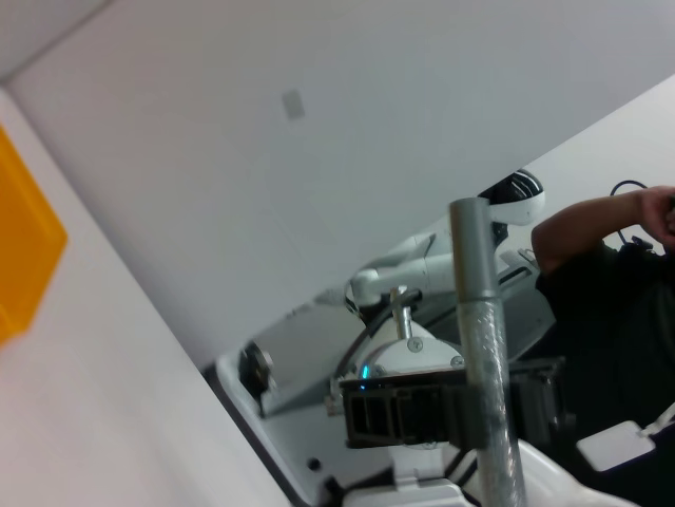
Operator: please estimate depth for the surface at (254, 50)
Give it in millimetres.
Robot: 723 mm or so.
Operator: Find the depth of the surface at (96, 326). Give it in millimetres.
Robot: That's 625 mm.
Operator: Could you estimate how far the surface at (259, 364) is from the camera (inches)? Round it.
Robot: It's about 88 in away.
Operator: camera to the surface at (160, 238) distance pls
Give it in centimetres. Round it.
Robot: Close to 78 cm.
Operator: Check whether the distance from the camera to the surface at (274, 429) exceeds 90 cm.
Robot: Yes.
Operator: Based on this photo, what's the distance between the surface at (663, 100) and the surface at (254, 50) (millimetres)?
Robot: approx 1897 mm
